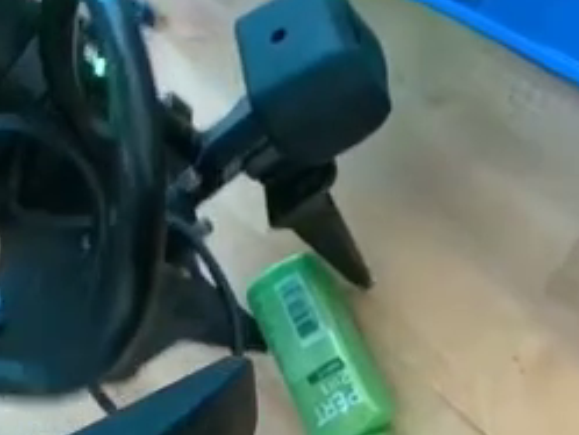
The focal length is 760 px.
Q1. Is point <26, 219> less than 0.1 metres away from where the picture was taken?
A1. no

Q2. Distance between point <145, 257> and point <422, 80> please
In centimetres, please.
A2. 17.1

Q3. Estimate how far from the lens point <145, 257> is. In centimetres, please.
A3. 20.9

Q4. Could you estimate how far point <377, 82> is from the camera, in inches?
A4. 9.6

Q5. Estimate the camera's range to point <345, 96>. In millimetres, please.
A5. 244

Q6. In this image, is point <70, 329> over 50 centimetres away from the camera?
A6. no

